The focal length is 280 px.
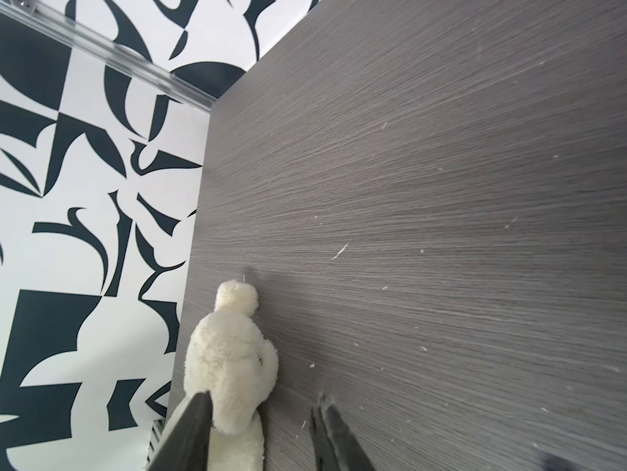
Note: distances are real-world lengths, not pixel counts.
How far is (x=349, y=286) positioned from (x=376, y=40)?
0.252 m

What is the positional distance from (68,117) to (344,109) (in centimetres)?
54.5

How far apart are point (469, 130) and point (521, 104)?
31 millimetres

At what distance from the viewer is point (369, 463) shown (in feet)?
0.237

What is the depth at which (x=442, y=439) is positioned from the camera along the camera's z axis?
21.0 cm

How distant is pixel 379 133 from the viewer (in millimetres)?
302

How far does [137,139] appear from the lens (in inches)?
23.16

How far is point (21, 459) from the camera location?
420mm

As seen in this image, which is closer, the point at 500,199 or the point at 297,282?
the point at 500,199

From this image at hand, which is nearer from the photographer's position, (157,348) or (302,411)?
(302,411)

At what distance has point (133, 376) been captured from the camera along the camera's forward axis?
0.558m

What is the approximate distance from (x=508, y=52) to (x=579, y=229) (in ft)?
0.426

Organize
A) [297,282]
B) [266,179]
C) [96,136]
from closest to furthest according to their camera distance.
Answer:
[297,282]
[266,179]
[96,136]

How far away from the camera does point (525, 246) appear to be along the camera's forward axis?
20.3 centimetres

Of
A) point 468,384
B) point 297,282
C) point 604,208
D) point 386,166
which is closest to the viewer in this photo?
point 604,208

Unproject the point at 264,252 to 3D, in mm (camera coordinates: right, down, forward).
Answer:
(-75, 23, 409)

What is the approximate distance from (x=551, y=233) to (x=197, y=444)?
0.720 feet

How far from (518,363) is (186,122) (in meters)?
0.728

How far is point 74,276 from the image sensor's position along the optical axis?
1.613 ft

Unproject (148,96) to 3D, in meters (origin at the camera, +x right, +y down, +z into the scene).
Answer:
(-0.380, -0.297, 0.608)

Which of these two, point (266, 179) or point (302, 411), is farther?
point (266, 179)

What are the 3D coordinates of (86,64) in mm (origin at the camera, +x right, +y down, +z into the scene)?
(-464, -326, 524)

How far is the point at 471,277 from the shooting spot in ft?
0.721
